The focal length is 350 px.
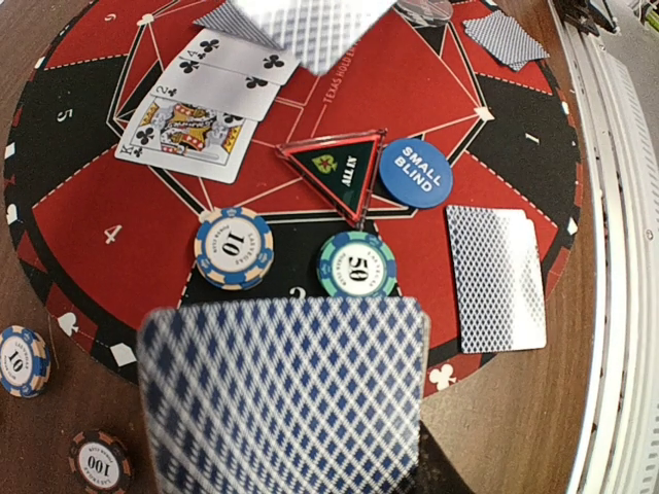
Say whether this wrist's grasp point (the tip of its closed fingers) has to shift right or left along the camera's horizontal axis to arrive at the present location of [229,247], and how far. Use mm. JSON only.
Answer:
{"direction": "left", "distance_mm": 55}

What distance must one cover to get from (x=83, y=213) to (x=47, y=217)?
30 millimetres

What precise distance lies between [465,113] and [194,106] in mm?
189

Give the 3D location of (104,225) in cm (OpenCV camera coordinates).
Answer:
(-13.7, -1.8, 17.0)

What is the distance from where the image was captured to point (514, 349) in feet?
0.61

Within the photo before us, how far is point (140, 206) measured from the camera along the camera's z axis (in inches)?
6.95

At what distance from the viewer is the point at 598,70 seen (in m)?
0.29

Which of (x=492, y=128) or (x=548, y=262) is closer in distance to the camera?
(x=548, y=262)

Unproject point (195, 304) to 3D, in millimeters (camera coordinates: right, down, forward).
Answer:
(-74, 24, 168)

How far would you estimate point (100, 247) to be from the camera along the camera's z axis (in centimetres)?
16.7

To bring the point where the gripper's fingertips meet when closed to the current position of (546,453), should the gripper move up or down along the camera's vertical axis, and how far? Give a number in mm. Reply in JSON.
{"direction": "down", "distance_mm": 75}

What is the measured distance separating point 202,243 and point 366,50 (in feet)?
0.61

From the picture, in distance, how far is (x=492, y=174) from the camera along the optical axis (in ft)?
0.71

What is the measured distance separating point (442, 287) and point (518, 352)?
0.219 ft

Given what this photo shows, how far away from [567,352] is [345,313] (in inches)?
8.30

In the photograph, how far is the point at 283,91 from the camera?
21.0cm

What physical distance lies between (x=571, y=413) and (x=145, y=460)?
0.27 metres

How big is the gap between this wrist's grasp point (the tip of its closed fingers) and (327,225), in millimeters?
119

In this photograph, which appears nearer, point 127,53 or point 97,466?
point 97,466

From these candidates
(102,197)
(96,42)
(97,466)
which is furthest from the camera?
(96,42)

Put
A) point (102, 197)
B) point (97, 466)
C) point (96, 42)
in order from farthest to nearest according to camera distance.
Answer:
point (96, 42) → point (102, 197) → point (97, 466)

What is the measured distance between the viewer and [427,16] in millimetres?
246

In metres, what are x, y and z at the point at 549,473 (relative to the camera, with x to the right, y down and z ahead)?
(0.140, 0.144, 0.170)

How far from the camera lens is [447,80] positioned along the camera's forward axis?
23.5 cm

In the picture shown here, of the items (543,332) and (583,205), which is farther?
(583,205)

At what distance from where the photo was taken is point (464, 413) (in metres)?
0.17

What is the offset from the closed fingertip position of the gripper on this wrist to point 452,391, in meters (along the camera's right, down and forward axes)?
(0.062, 0.022, 0.084)
